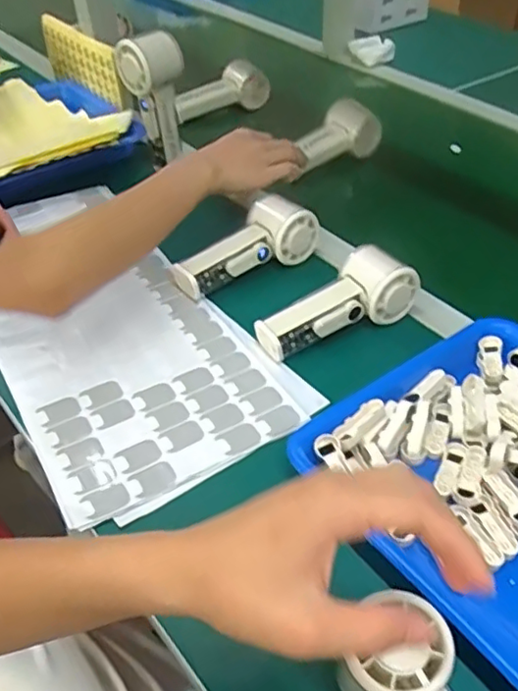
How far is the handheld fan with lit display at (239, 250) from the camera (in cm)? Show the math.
Edge pixels: (170, 270), (317, 217)
True span ≈ 16.1 cm
Span in the image = √((317 − 170)² + (270 − 217)²) = 156 px
Focal length ≈ 610 px
Distance = focal length × true span / span in the image = 610 × 16.1 / 156 = 63.0 cm
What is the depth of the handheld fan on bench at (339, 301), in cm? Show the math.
Edge pixels: (274, 361), (406, 265)
True span ≈ 15.2 cm
Span in the image = √((406 − 274)² + (361 − 265)²) = 163 px
Distance = focal length × true span / span in the image = 610 × 15.2 / 163 = 56.9 cm
